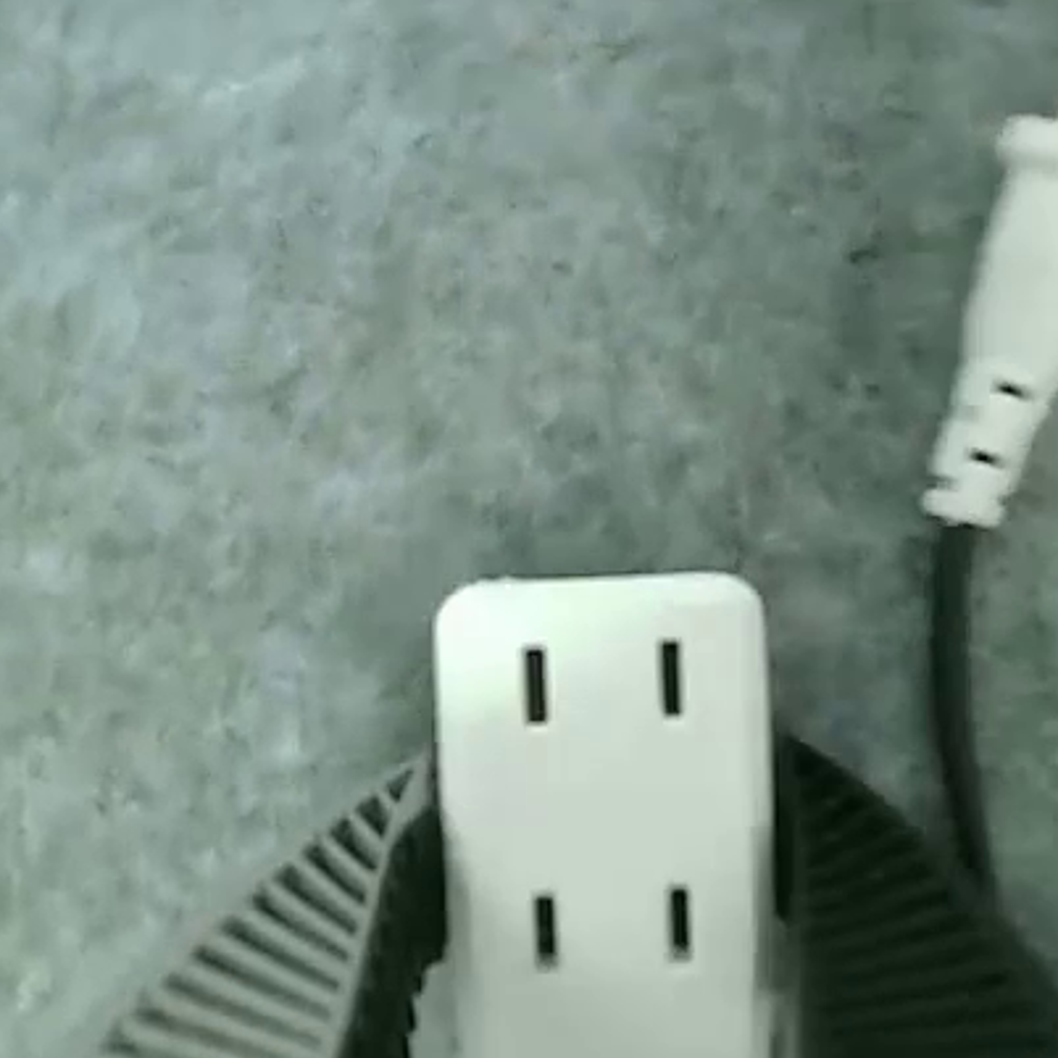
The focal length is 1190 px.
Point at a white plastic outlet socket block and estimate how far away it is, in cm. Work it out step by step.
Position in the image: (604, 704)
Edge pixels: (449, 883), (767, 870)
Apparent span = sqrt((767 - 449)^2 + (883 - 870)^2) = 318 px
Actual span: about 2.7 cm
Depth = focal length * actual span / apparent span = 1190 * 2.7 / 318 = 10.1 cm
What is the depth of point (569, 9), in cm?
12.5
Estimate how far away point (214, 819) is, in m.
0.128
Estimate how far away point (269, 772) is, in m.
0.128
